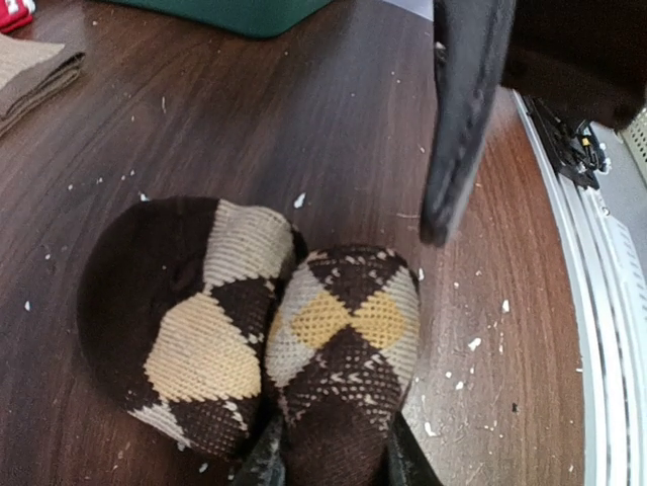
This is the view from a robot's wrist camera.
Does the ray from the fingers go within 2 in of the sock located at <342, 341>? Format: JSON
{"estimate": true}
